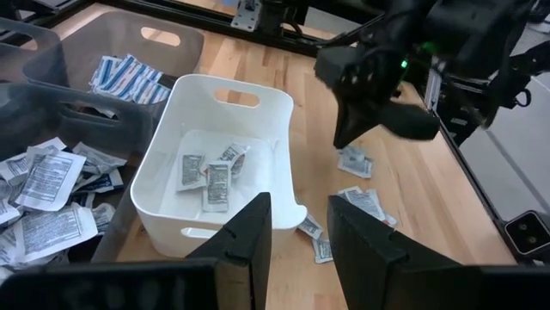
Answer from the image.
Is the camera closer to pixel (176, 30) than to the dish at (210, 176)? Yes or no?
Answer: No
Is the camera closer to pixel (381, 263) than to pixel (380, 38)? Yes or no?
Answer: Yes
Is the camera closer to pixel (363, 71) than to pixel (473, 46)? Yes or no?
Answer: No
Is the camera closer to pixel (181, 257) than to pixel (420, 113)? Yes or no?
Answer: Yes
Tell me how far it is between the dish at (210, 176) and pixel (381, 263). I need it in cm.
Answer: 27.1 cm
